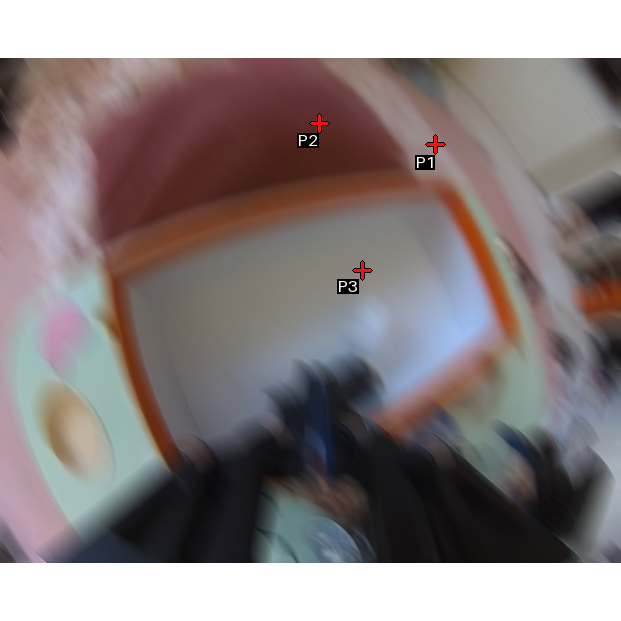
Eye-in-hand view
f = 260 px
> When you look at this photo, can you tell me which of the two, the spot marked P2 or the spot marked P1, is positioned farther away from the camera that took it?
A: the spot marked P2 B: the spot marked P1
B
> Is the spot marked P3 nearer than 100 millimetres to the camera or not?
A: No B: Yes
A
